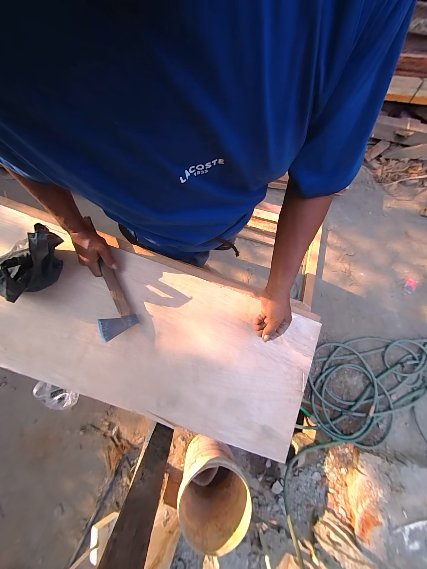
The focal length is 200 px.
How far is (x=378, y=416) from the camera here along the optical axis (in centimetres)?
116.6

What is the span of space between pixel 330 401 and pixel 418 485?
19.53 inches

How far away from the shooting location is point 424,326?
4.385ft

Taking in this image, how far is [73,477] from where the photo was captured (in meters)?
1.131

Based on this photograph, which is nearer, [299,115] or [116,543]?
[299,115]

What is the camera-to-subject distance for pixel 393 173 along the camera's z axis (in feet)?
4.887

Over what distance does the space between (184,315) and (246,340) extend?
19.9 centimetres

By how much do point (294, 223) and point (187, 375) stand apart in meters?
0.479

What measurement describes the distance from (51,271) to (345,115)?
0.704 m

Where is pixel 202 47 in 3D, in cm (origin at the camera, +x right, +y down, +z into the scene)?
(-0.7, -16.8, 14.0)

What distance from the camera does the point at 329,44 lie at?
169 millimetres

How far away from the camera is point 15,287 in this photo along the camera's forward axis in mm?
452

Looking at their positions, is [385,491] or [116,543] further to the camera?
[385,491]

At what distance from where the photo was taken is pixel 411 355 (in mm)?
1273

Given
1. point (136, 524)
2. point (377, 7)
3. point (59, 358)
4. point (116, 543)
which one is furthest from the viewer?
point (59, 358)

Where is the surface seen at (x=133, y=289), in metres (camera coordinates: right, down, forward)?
(-0.233, 0.016, 0.578)

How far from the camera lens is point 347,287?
1372mm

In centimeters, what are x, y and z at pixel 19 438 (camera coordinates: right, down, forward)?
(-109.6, 87.0, 112.0)

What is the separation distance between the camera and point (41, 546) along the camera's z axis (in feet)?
3.507

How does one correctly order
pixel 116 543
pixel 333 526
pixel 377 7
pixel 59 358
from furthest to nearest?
pixel 333 526 > pixel 59 358 > pixel 116 543 > pixel 377 7

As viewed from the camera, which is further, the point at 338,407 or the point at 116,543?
the point at 338,407

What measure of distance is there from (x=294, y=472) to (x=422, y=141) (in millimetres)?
2382

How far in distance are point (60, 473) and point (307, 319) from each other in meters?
1.598
